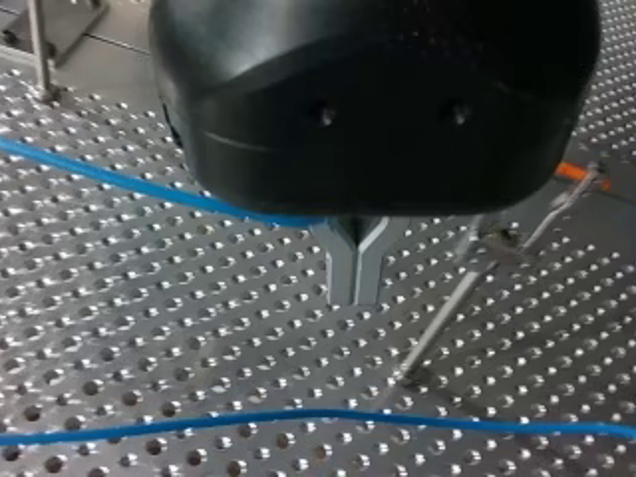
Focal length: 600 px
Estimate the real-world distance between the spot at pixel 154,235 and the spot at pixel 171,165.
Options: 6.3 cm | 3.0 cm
6.3 cm
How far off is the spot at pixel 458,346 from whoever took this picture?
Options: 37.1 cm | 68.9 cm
37.1 cm
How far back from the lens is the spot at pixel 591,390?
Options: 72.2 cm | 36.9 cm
36.9 cm
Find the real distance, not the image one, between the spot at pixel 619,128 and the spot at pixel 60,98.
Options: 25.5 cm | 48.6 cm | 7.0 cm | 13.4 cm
48.6 cm
